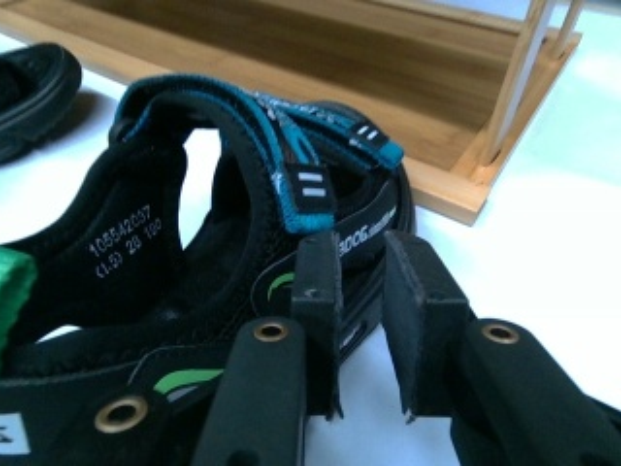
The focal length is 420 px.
Query: Checking: how far is the three-tier bamboo shoe rack at (342, 59) from my camera right now?
Result: Close to 12 inches.
Query: Depth to the spot at pixel (482, 127), please.
Result: It's about 9 inches away.
Query: What's the depth of the spot at pixel (598, 146) in this frame?
Result: Estimated at 9 inches.
Query: Out of the spot at pixel (563, 105) and the spot at pixel (460, 352), which one is the farther away?
Result: The more distant is the spot at pixel (563, 105).
